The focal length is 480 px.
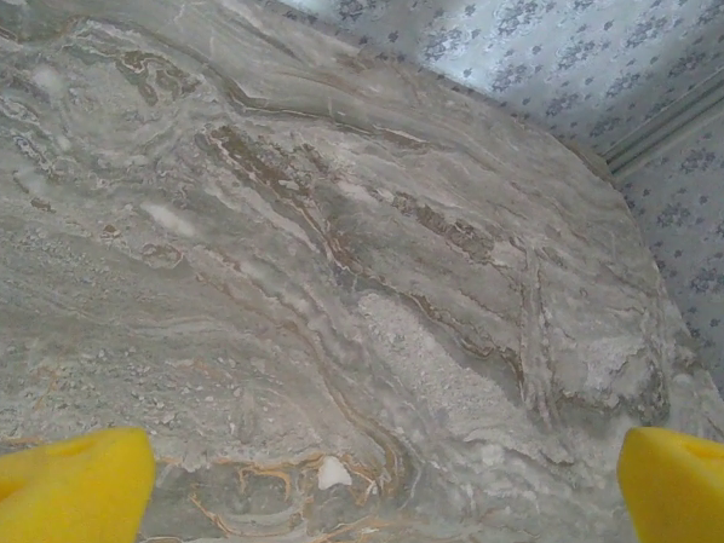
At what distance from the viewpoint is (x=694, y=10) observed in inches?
21.63

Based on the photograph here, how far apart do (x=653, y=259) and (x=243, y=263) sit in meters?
0.632

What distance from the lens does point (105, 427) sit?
0.221 meters

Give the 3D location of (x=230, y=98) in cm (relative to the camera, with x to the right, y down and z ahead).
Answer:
(-9.9, -13.1, 36.1)

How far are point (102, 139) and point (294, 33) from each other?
0.756 ft

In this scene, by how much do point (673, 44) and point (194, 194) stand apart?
0.623m

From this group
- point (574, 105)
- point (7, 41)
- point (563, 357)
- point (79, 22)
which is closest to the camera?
point (7, 41)

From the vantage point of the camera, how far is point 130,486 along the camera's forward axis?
8.8cm

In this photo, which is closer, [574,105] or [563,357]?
[563,357]

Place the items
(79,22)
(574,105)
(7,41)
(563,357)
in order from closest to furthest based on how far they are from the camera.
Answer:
(7,41) → (79,22) → (563,357) → (574,105)

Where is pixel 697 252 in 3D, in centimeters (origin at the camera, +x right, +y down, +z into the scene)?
(48.9, -2.8, 67.7)

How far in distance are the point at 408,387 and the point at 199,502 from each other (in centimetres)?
15.5

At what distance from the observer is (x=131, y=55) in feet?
1.070

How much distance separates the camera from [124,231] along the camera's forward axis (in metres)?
0.268

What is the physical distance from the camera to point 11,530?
61 millimetres

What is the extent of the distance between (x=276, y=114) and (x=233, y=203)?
4.06 inches

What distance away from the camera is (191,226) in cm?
29.4

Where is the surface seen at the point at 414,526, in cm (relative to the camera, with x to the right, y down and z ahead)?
(3.2, 15.6, 28.7)

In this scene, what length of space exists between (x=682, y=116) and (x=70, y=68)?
77.9cm

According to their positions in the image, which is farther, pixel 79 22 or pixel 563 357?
pixel 563 357

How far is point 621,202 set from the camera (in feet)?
2.362

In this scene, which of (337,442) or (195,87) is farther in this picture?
(195,87)

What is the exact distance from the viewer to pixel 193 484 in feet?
0.758
